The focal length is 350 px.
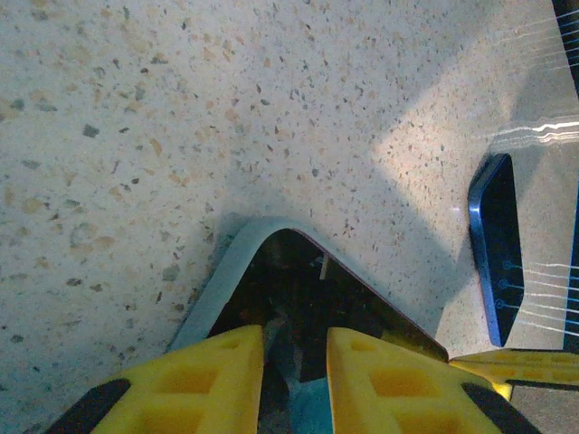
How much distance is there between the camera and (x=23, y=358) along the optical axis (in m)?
0.07

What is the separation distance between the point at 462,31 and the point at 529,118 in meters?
0.17

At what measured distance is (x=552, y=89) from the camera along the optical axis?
1.322ft

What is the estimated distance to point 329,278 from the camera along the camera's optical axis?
118 mm

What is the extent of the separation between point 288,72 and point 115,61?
0.182 ft

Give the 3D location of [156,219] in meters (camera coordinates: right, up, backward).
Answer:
(-0.034, -0.001, -0.089)

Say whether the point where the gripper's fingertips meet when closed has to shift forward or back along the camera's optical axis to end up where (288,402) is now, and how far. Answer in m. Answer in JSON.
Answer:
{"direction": "forward", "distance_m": 0.017}

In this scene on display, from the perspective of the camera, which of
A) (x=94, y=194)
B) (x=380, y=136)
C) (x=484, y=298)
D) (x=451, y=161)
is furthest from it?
(x=484, y=298)

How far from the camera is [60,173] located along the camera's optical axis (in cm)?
7.4

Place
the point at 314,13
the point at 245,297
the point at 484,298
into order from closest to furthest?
the point at 245,297, the point at 314,13, the point at 484,298

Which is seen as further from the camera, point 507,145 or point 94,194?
point 507,145

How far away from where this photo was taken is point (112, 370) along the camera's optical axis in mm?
83

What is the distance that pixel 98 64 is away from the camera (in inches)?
3.07

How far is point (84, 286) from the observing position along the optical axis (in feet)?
0.26

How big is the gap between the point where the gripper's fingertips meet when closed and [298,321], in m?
0.02

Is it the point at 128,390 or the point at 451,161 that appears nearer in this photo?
the point at 128,390

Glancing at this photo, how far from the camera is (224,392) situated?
5.9cm

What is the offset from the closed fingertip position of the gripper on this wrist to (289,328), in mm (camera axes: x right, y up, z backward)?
(-1, 0, -16)

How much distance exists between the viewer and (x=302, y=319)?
0.11m

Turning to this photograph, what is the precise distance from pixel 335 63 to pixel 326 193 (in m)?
0.05

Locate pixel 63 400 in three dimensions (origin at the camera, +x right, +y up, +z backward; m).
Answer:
(-0.049, -0.040, -0.076)

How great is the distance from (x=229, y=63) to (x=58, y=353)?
0.09 metres

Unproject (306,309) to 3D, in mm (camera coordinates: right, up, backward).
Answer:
(5, -30, -113)

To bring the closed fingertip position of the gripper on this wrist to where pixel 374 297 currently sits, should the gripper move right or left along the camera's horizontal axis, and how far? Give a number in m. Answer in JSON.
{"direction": "right", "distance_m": 0.031}

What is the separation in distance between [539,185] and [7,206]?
0.45m

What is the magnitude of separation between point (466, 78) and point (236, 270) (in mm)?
208

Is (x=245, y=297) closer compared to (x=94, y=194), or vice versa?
(x=94, y=194)
